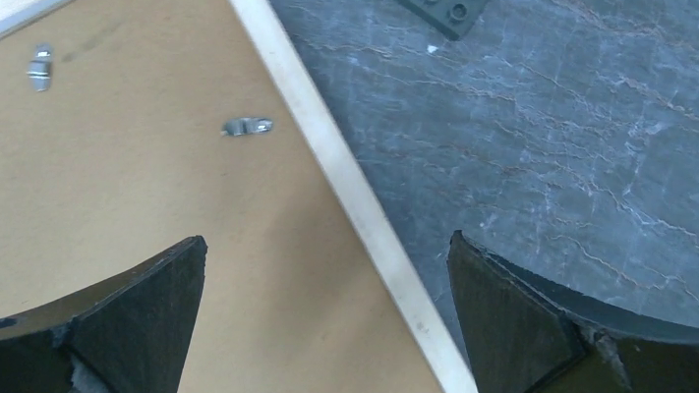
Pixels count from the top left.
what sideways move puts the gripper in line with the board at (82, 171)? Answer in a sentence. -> I'd say 0.122 metres to the left.
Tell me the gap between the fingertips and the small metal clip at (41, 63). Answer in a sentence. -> It's 0.173 metres.
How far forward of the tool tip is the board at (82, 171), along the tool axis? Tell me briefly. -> Around 0.062 metres to go.
